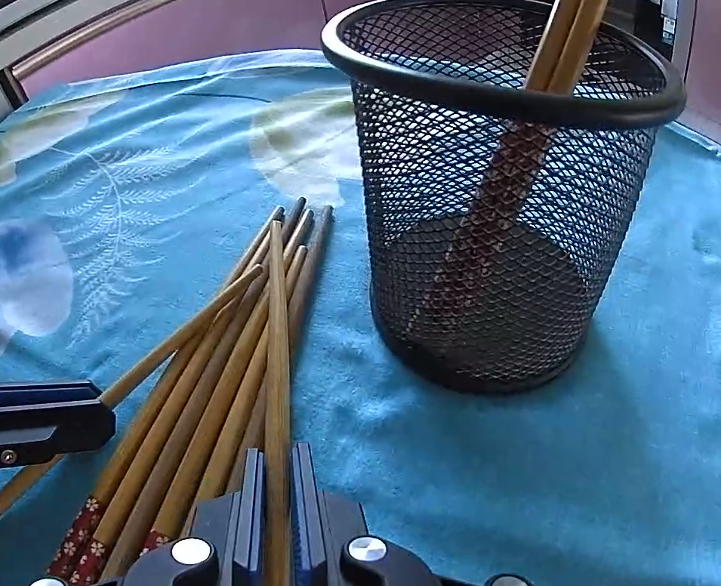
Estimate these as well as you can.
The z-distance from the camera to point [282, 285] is 16.7 cm.
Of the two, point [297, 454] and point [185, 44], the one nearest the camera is point [297, 454].
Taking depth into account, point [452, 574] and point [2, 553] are 14.8 cm apart.
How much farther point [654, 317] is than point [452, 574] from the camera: 5.0 cm.
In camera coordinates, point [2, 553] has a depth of 10.4 cm.
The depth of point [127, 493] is 11.7 cm.
